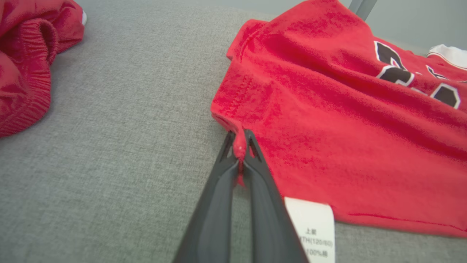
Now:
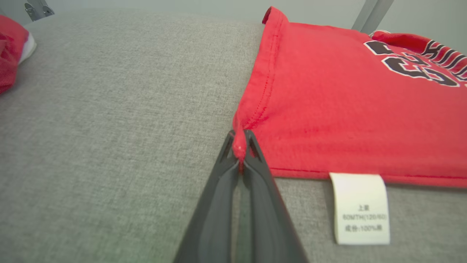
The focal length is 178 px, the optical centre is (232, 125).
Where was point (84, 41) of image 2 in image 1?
[123, 17]
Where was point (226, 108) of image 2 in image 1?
[227, 58]
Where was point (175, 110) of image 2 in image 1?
[194, 58]
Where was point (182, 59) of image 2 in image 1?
[197, 30]
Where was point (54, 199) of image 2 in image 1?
[126, 95]
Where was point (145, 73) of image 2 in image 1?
[172, 37]
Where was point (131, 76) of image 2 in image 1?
[163, 39]
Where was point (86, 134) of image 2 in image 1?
[139, 67]
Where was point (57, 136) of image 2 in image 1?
[120, 68]
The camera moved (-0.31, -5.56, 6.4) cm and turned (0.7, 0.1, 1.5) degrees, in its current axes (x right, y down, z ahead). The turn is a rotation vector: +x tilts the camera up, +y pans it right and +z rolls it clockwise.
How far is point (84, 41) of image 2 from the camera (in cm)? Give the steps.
In image 1: (123, 17)
Lens distortion: too large to triangulate
Depth ≈ 17.3 cm
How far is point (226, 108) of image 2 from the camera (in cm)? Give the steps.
In image 1: (227, 58)
Lens distortion: small
Corrected for the turn = (227, 58) rotated by (-0.7, -0.1, -1.5) degrees = (225, 61)
Disparity in y = 61 - 108 = -47 px
Pixels from centre = 61 - 125 = -64 px
Depth = (focal length × move down - pixels from centre × move ahead) / disparity = (178 × (-5.56) - (-64) × 6.4) / (-47) = (-989.68 - (-409.6)) / (-47) = -580.08 / (-47) = 12.3 cm
